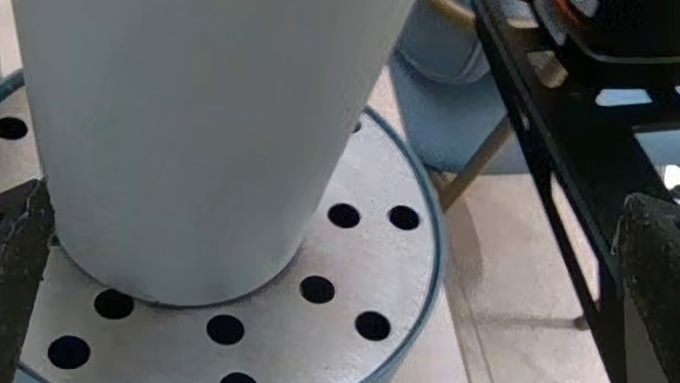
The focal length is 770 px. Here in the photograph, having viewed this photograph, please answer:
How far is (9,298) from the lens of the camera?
10.4cm

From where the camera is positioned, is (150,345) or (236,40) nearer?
(236,40)

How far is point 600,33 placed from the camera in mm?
419

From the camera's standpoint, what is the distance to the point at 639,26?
1.341 feet

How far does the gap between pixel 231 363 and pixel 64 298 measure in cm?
3.8

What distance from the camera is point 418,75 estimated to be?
860mm

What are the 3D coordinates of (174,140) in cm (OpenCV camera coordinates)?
(-2.7, -0.8, 12.2)

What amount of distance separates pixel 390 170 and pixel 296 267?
0.042 meters

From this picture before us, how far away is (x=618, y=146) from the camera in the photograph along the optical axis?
1.291 feet

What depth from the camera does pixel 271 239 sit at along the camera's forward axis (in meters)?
0.154

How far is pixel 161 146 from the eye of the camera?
0.405 ft

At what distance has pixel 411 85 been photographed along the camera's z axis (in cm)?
87.4

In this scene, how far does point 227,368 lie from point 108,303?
3.0 centimetres

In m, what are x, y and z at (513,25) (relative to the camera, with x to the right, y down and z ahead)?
(0.098, -0.094, 0.455)

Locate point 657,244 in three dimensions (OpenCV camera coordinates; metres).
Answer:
(0.045, 0.008, 0.112)

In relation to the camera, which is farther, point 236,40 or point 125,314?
point 125,314

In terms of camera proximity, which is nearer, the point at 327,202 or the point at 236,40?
the point at 236,40

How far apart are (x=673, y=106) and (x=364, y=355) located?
31.3 centimetres

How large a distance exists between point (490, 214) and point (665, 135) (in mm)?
928

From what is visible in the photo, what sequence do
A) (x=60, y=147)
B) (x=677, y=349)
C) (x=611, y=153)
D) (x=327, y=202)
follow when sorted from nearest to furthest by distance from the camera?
(x=677, y=349) < (x=60, y=147) < (x=327, y=202) < (x=611, y=153)

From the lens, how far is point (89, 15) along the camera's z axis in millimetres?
107

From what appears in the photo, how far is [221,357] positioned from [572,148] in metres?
0.280

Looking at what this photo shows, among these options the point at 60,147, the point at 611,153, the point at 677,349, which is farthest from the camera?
the point at 611,153
